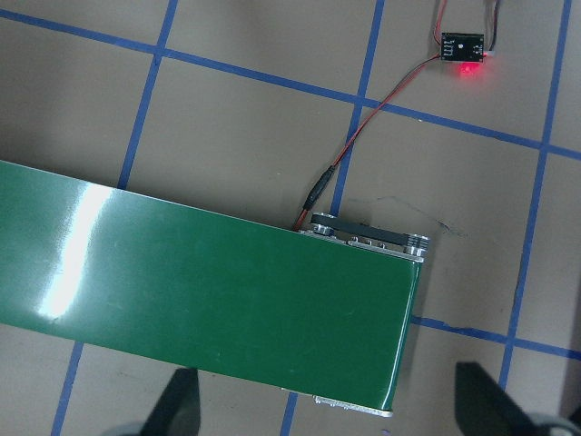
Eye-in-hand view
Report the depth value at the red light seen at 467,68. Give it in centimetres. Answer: 50.8 cm from the camera.
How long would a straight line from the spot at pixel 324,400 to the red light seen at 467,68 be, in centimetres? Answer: I get 41.4 cm.
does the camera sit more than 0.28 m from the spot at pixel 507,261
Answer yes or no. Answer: Yes.
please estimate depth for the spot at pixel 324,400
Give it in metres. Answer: It's roughly 0.417 m from the lens.
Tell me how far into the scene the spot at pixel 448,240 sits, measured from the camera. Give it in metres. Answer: I'd say 0.497 m.
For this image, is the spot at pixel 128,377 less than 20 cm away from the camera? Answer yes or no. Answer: No.
